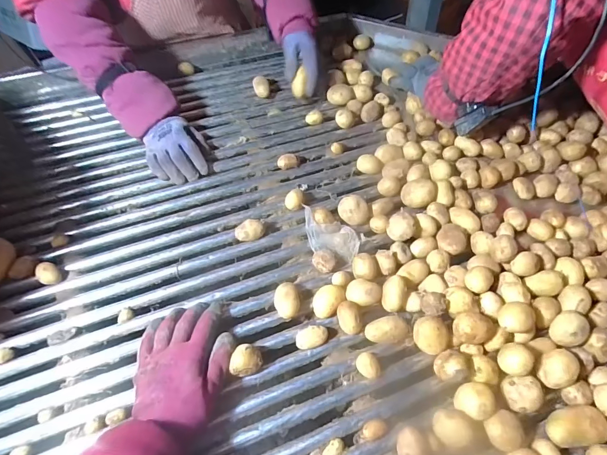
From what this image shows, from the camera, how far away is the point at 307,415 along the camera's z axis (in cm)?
43.1

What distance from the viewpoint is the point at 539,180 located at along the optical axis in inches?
23.84

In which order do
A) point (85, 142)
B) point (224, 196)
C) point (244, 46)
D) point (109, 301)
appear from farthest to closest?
point (244, 46) > point (85, 142) > point (224, 196) > point (109, 301)

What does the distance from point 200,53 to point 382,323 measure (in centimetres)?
67.3

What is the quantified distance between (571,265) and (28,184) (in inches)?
34.36

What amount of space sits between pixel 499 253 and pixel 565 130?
0.37 meters

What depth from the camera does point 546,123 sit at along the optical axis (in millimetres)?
666

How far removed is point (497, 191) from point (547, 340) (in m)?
0.27

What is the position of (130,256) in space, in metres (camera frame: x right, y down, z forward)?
(-0.264, 0.044, 0.571)

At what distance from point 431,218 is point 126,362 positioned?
0.47 m

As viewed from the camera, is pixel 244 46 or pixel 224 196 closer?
pixel 224 196

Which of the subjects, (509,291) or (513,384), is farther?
(509,291)

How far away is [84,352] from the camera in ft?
1.63

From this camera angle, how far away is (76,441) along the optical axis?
440 mm

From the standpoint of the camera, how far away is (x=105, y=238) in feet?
1.93

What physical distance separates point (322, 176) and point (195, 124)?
28.0 centimetres

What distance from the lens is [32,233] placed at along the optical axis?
568 mm

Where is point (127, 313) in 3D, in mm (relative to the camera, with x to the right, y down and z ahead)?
(-240, 118, 511)

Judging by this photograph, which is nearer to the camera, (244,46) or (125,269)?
(125,269)

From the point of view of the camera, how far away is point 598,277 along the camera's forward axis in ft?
1.62

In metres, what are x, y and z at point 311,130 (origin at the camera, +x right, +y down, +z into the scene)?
(0.018, -0.194, 0.726)

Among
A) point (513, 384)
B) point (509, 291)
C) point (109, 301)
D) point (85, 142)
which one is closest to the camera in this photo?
point (513, 384)

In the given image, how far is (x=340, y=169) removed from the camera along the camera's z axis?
0.66m
